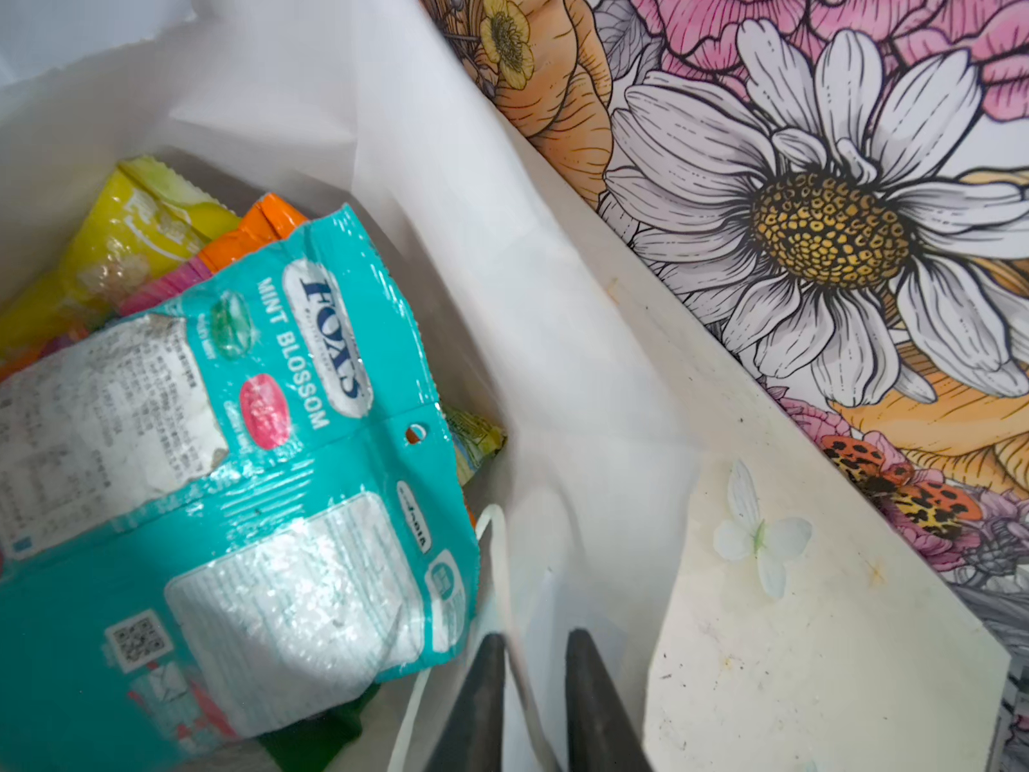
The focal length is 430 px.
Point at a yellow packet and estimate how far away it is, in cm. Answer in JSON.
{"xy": [154, 218], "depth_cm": 14.7}
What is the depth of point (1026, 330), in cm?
27.1
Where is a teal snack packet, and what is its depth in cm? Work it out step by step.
Location: (205, 553)
Opposite edges: (101, 332), (271, 731)
Span in pixels = sqrt((271 - 101)^2 + (731 - 332)^2) = 434 px
True span ≈ 12.8 cm
Distance from the camera = focal length * true span / span in pixels = 430 * 12.8 / 434 = 12.7 cm
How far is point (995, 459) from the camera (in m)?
0.34
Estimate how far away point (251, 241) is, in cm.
15.1
